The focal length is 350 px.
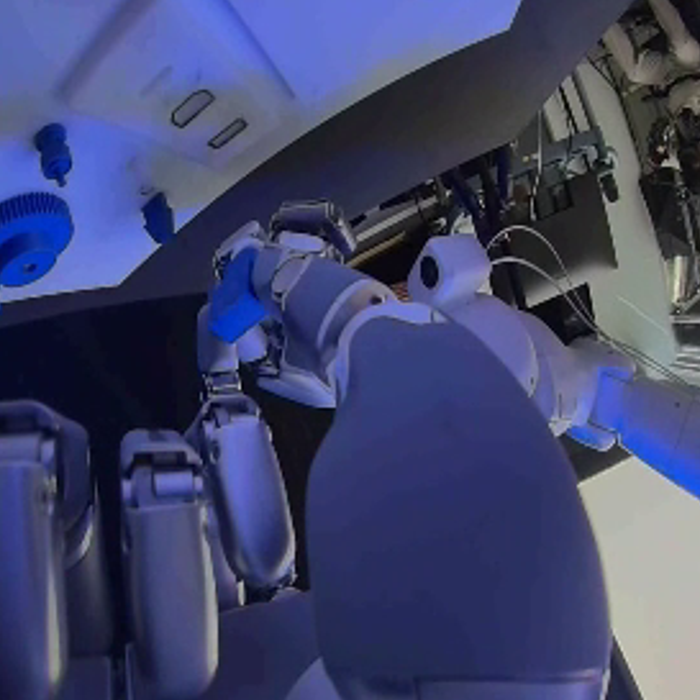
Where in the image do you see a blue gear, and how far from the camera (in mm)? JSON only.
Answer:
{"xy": [21, 242], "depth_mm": 121}

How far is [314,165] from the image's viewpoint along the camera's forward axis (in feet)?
1.036

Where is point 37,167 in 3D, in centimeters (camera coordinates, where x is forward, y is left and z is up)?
(10.9, 14.0, 7.3)

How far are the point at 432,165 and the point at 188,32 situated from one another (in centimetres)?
46.7

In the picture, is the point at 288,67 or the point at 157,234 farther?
the point at 157,234

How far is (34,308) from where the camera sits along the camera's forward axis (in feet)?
0.782

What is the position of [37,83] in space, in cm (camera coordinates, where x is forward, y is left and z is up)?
(7.8, 10.8, 8.3)

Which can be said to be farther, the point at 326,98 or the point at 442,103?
the point at 442,103

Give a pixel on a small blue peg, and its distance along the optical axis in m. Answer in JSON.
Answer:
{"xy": [52, 150], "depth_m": 0.100}

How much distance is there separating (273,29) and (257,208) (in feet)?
0.763

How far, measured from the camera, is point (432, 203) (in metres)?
1.519

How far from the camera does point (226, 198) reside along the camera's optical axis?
0.285 metres

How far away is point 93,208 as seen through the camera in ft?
0.556

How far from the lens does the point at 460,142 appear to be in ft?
1.482

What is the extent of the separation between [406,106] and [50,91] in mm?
271

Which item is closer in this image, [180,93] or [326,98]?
[180,93]

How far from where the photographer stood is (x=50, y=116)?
0.094 m

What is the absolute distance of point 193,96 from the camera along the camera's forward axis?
5.29 inches

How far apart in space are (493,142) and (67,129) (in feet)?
1.911
